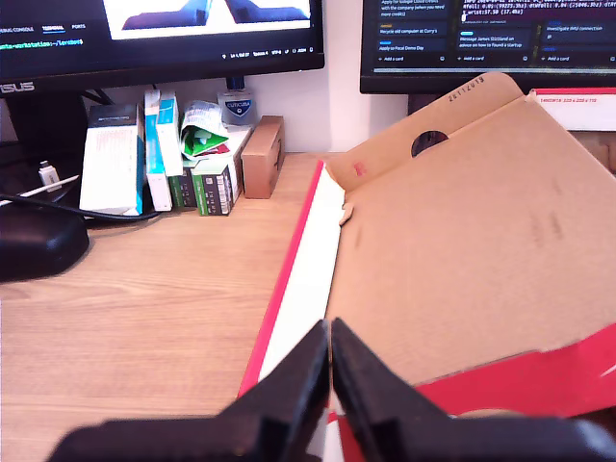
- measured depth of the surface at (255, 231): 17.2 inches
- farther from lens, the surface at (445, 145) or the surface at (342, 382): the surface at (445, 145)
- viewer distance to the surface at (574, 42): 16.5 inches
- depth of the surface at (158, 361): 11.6 inches
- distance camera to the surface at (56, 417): 10.2 inches
